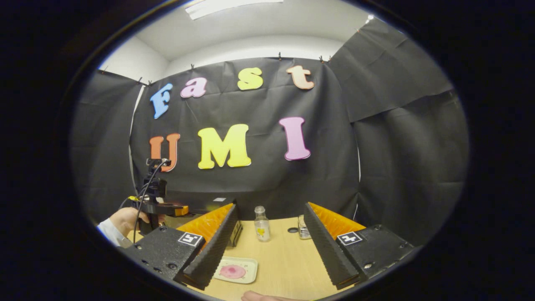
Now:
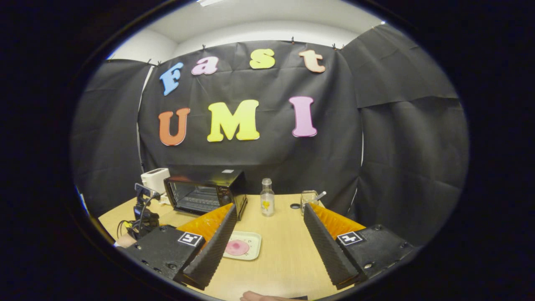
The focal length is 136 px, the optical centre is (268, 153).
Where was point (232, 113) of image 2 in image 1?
[222, 138]
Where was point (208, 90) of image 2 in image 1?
[197, 114]
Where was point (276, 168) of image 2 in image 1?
[270, 194]
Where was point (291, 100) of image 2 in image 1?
[281, 122]
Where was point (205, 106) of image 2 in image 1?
[194, 132]
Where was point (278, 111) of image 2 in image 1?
[269, 135]
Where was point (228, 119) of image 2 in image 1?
[218, 145]
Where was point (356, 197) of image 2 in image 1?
[358, 213]
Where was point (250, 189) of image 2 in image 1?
[243, 217]
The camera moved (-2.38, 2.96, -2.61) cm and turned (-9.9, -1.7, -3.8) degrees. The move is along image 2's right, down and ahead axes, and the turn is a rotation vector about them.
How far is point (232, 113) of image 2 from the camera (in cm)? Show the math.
Same point in image 1: (222, 138)
Lens distortion: too large to triangulate
Estimated depth ≈ 82.5 cm
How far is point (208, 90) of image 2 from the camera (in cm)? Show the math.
Same point in image 1: (197, 114)
Lens distortion: too large to triangulate
Estimated depth ≈ 80.2 cm
